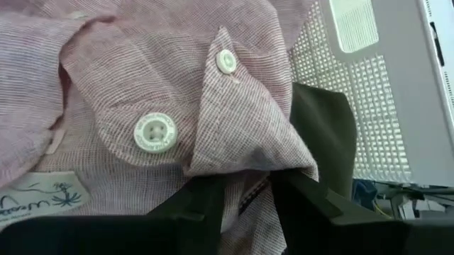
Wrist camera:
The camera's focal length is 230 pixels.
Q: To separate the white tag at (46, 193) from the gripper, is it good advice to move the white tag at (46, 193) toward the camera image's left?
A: yes
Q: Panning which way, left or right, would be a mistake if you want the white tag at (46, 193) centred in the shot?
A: right
